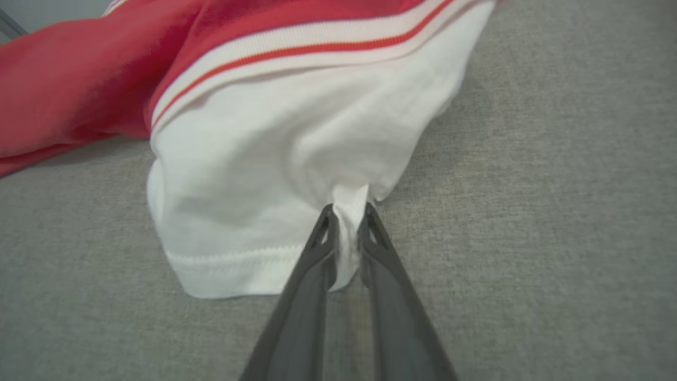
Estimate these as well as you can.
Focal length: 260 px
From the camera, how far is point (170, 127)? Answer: Roughly 9.4 centimetres
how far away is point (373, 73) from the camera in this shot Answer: Roughly 8.1 centimetres
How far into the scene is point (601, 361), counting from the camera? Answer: Roughly 7.2 centimetres
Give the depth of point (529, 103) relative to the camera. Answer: Roughly 11.2 centimetres
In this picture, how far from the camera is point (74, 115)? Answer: Roughly 12.2 centimetres
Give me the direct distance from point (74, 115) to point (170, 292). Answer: Roughly 10.0 centimetres
